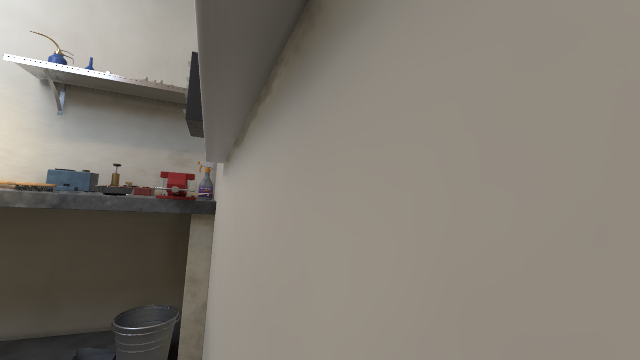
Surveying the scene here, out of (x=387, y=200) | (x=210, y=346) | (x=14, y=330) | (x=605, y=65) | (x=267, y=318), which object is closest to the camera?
(x=605, y=65)

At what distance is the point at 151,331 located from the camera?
4.174 feet

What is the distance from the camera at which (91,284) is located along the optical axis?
1.677 meters

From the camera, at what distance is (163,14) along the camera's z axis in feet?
6.201

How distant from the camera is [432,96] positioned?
5.8 centimetres

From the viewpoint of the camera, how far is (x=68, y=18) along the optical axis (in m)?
1.691

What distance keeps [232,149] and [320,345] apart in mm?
568

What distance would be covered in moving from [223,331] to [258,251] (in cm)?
30.9

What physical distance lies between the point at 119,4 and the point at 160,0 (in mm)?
249

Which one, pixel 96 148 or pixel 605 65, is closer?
pixel 605 65

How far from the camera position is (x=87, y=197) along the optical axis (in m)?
1.159

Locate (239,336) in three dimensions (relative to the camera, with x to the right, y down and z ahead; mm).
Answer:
(-83, 160, 281)

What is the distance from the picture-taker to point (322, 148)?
0.373ft

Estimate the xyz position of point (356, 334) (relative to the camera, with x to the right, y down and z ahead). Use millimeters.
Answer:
(10, 44, 78)

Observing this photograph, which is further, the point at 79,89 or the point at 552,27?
the point at 79,89

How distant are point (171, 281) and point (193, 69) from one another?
4.608 feet

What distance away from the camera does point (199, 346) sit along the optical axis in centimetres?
134.9

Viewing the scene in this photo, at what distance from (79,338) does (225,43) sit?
7.148ft

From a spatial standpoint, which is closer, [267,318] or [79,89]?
[267,318]

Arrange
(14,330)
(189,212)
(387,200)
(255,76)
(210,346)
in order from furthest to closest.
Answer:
(14,330)
(189,212)
(210,346)
(255,76)
(387,200)

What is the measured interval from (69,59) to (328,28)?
229.9 centimetres

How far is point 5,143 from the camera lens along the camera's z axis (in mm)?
1558

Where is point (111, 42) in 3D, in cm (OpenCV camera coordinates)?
(-134.7, -88.8, 176.9)
